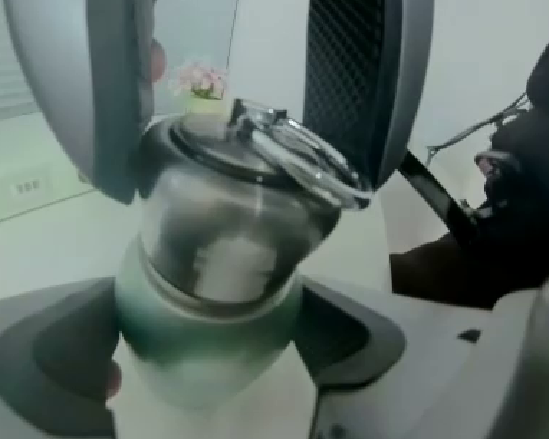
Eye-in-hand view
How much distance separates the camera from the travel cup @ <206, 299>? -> ~2.3 inches
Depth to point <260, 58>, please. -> ~26.3 inches
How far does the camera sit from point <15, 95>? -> ~6.1 inches
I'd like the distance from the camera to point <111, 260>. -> ~5.9 inches
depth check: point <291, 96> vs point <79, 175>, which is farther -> Point <291, 96>
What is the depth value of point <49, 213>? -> ~5.6 inches
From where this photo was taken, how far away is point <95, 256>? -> ~5.6 inches
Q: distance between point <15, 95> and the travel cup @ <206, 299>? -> ~19.1 inches
